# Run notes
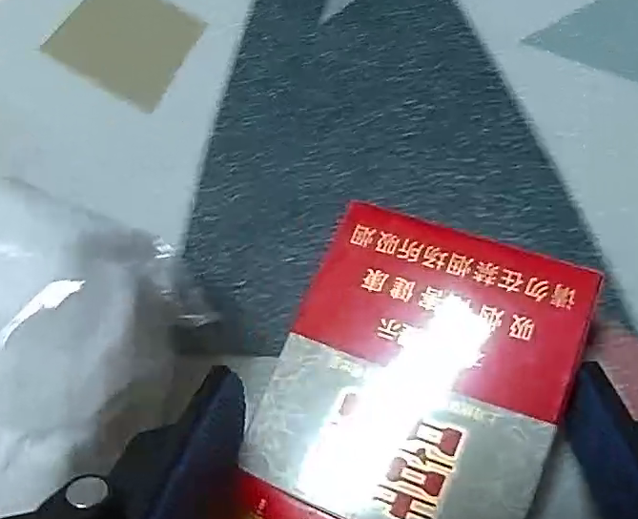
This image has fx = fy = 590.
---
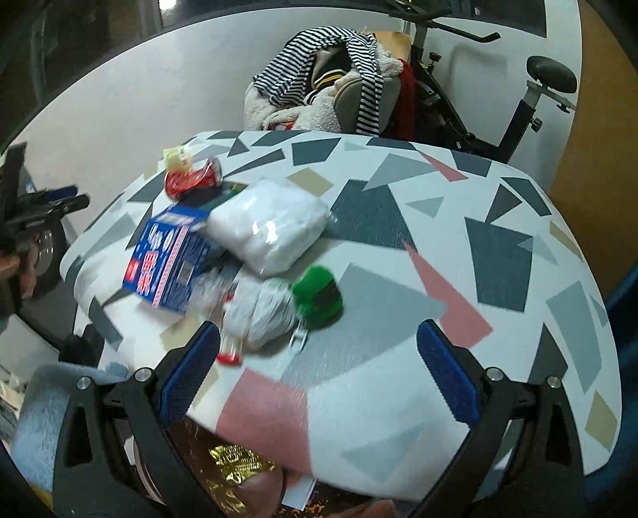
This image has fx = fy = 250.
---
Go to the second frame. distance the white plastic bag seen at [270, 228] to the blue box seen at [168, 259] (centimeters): 10.7
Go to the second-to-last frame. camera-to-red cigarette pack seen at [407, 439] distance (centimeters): 10.6
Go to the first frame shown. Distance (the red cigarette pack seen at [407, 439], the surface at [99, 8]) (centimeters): 21.6
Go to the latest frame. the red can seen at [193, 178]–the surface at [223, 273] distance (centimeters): 19.7
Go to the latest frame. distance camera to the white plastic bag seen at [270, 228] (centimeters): 22.7
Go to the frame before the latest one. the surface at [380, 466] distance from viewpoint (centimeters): 10.6
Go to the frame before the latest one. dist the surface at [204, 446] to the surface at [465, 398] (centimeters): 4.9
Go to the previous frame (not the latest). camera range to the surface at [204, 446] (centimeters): 9.7
